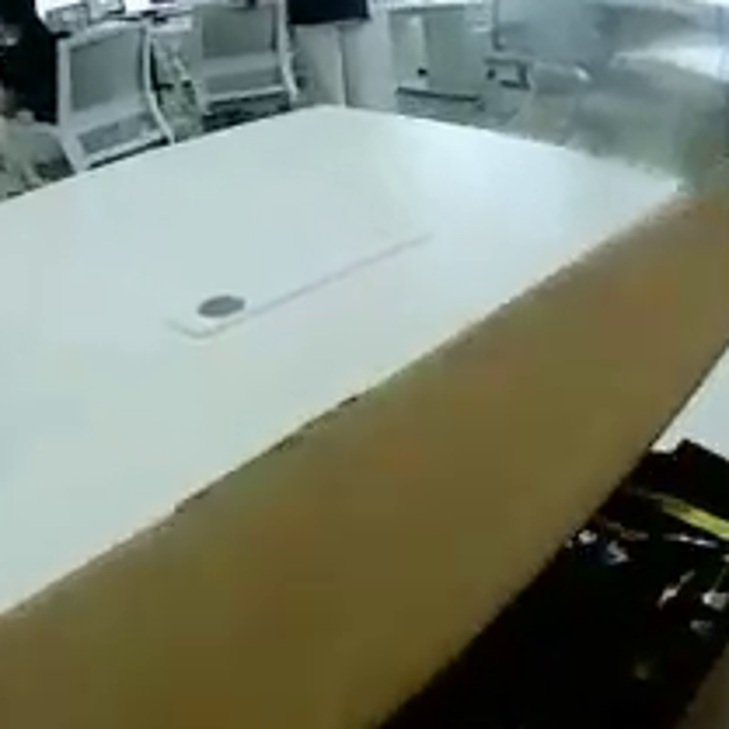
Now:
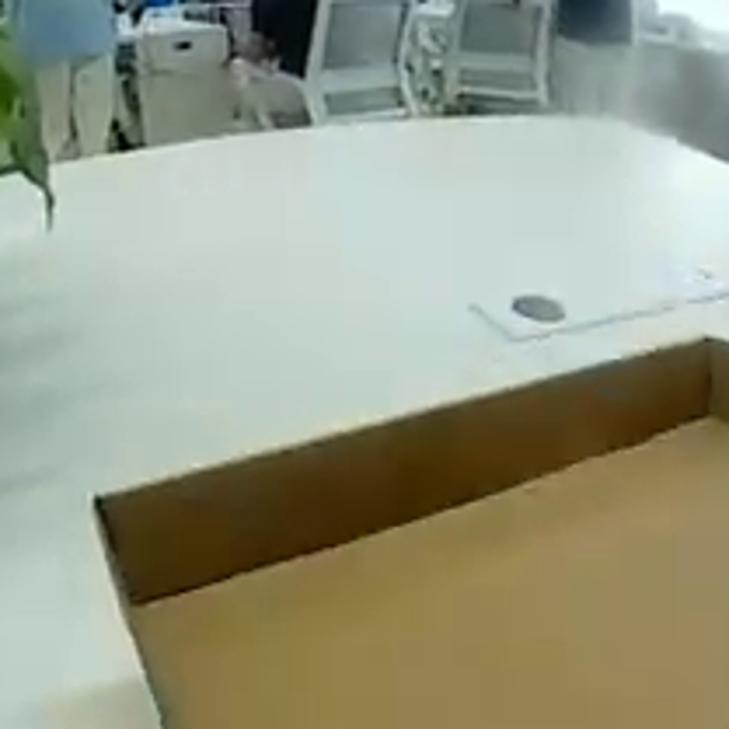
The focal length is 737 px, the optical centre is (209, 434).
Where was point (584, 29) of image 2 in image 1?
[321, 14]
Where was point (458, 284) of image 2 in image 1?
[159, 303]
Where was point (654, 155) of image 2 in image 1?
[362, 134]
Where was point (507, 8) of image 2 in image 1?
[243, 12]
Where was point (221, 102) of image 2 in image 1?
out of view
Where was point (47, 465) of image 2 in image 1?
out of view
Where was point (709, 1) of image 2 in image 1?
out of view
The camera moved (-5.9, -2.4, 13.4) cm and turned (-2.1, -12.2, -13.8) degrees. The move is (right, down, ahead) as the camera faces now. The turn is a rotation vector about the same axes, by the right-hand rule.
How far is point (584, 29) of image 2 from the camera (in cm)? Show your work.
In image 1: (321, 14)
Lens distortion: too large to triangulate
Depth by eye ≈ 265.7 cm
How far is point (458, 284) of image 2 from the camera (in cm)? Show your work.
In image 1: (159, 303)
Lens distortion: too large to triangulate
Depth by eye ≈ 52.0 cm
